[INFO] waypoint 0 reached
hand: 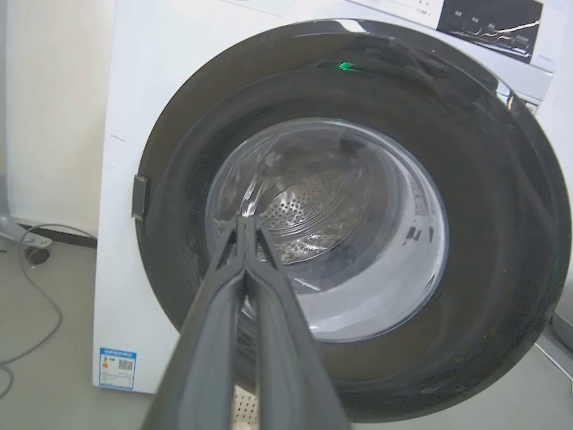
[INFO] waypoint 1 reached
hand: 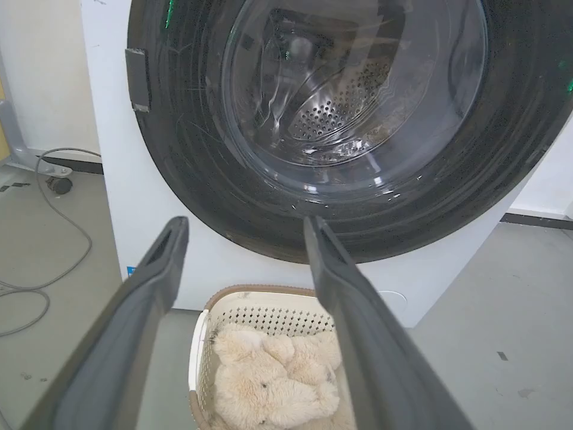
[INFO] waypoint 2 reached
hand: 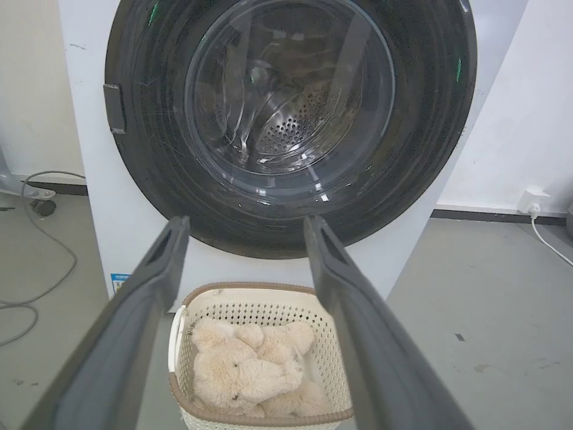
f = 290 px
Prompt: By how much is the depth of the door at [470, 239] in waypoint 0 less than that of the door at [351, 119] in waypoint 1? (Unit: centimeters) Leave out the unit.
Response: 7.2

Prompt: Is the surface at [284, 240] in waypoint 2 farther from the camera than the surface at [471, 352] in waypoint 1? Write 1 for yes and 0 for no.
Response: 0

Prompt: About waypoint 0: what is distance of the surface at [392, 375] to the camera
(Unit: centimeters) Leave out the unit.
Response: 37.9

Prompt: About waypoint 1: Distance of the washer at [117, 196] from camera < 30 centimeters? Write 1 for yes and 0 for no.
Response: 0

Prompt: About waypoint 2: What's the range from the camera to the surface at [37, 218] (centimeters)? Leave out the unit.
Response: 83.5

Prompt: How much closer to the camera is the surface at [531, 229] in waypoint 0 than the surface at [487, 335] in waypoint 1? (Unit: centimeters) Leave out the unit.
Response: 43.4

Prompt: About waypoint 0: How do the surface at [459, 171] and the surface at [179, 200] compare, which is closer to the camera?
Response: surface at [459, 171]

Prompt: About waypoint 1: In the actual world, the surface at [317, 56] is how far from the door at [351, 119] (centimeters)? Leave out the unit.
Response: 9.7

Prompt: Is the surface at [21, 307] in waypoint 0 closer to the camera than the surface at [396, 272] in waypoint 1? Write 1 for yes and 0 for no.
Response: 0

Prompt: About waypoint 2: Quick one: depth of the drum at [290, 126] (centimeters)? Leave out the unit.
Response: 48.3

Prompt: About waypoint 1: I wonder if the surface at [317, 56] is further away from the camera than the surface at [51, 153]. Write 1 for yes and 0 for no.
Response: 0

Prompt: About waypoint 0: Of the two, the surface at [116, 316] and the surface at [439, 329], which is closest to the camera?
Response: surface at [439, 329]

